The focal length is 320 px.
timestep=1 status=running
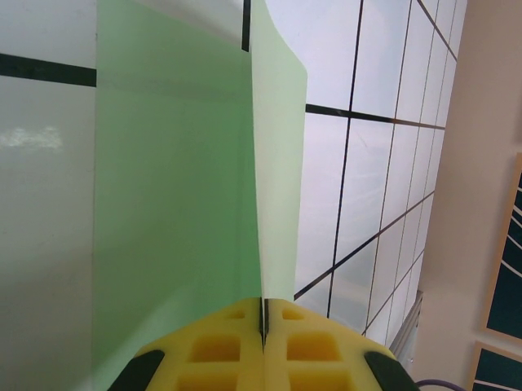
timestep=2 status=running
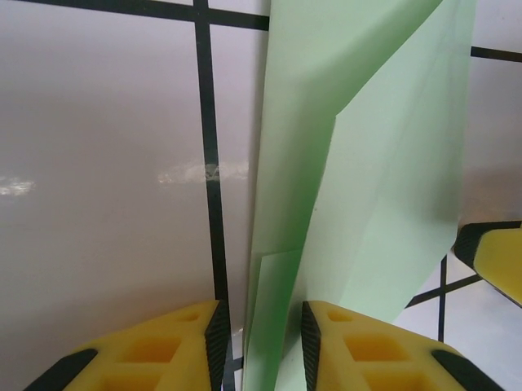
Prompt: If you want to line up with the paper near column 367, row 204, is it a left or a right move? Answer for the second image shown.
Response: Hmm, right.

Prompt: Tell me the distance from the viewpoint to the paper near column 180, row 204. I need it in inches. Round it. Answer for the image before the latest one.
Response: The camera is 4 inches from the paper near column 180, row 204.

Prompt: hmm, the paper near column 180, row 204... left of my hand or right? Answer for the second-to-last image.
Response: Looks like left.

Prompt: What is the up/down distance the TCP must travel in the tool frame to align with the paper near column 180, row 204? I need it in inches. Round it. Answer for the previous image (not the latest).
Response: Estimate: 1 inch up.

